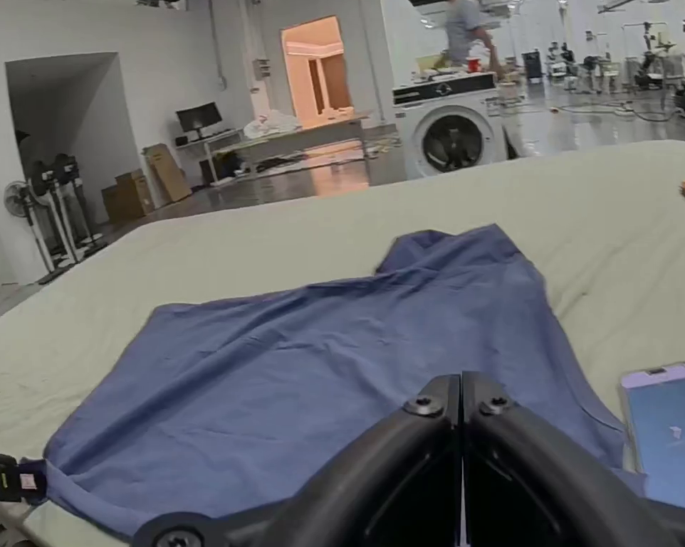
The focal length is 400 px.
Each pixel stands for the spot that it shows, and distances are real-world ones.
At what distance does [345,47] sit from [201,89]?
105.32 inches

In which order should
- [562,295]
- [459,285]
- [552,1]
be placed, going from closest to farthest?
[562,295] → [459,285] → [552,1]

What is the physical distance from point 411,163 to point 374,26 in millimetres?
5348

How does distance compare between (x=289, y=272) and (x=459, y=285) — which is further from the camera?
(x=289, y=272)

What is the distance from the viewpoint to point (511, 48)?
6743mm

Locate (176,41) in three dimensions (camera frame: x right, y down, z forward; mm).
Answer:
(-3042, -3603, 5836)

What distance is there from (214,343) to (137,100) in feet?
20.010

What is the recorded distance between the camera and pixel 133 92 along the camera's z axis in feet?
17.107

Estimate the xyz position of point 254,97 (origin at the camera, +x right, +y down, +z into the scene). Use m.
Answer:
(-1.696, -2.977, 6.718)

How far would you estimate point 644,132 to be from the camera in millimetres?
3240

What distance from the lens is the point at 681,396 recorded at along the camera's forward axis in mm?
246

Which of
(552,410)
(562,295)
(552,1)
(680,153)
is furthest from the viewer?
(552,1)

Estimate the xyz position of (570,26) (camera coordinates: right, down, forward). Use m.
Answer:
(4.277, -4.873, 5.999)

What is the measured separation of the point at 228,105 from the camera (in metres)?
6.797

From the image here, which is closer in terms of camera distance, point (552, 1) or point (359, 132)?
point (359, 132)

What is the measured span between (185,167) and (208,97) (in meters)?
1.396

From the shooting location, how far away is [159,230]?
1431 millimetres

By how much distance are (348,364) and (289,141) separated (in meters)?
2.074

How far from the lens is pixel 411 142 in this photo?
218.5cm

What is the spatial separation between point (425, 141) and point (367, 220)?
4.763 feet

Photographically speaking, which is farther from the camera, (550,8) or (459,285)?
(550,8)

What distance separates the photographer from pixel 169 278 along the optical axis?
0.925 meters

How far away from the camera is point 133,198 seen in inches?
215.82
